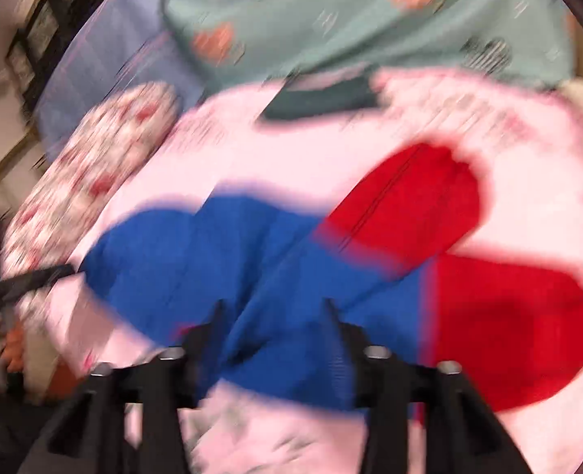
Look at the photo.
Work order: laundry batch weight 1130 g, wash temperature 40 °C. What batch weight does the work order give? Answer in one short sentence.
The batch weight is 1130 g.
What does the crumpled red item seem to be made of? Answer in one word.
Fabric
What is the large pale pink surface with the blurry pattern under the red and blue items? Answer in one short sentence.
It looks like a bed covered with a patterned sheet.
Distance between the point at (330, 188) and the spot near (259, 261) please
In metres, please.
0.147 meters.
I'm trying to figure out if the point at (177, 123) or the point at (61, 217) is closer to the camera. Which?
The point at (61, 217).
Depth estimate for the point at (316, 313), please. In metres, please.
0.192 meters.
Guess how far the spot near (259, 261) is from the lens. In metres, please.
0.242 meters.
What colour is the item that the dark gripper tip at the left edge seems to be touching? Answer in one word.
Blue
